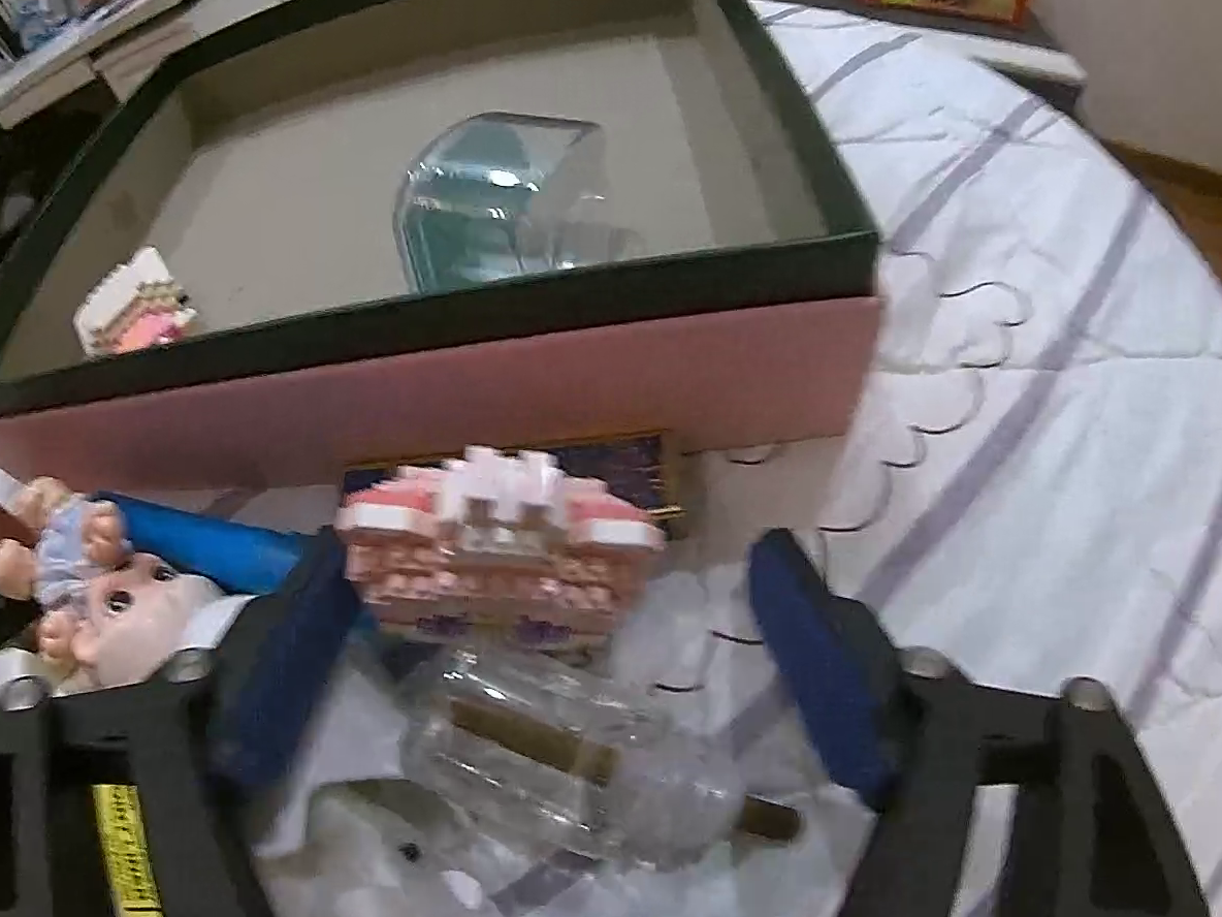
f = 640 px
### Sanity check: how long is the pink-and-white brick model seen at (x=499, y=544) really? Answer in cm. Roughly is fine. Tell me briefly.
Around 5 cm, longest side.

